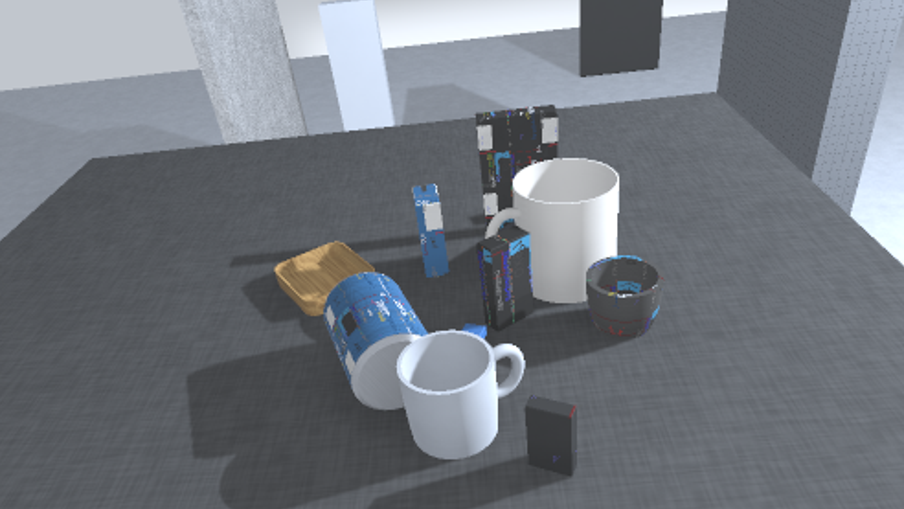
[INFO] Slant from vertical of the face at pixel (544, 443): 0 deg
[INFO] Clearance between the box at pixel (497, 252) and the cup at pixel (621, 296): 50 millimeters
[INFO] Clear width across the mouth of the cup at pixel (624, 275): 57 millimeters
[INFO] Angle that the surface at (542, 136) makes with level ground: 90 deg
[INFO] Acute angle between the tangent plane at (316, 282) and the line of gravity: 90 deg
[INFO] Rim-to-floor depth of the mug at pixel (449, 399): 65 millimeters
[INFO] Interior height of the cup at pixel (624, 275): 48 millimeters
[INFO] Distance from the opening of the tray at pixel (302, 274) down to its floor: 17 millimeters
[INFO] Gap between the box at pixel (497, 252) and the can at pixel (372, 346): 67 millimeters
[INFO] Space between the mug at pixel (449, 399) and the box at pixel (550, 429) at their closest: 32 millimeters
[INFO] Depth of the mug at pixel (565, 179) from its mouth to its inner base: 105 millimeters
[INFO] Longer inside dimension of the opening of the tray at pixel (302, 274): 92 millimeters
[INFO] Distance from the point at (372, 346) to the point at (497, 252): 141 millimeters
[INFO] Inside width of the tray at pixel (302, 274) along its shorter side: 79 millimeters
